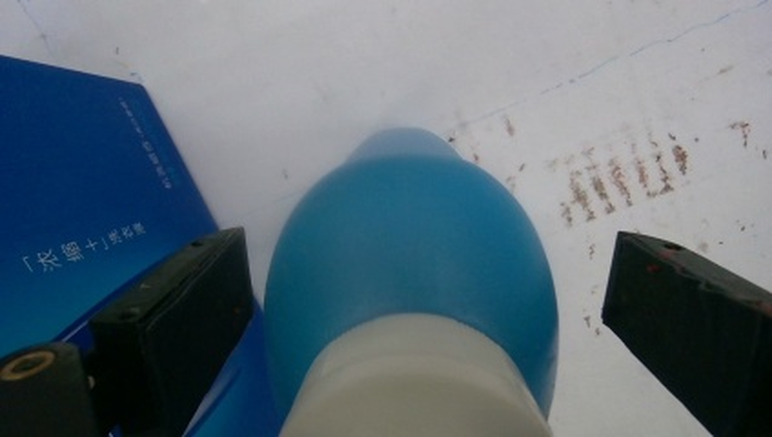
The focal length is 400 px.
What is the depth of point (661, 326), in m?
0.077
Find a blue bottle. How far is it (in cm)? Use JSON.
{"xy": [408, 241], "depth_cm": 5.9}
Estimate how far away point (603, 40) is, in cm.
20.2
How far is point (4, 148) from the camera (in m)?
0.127
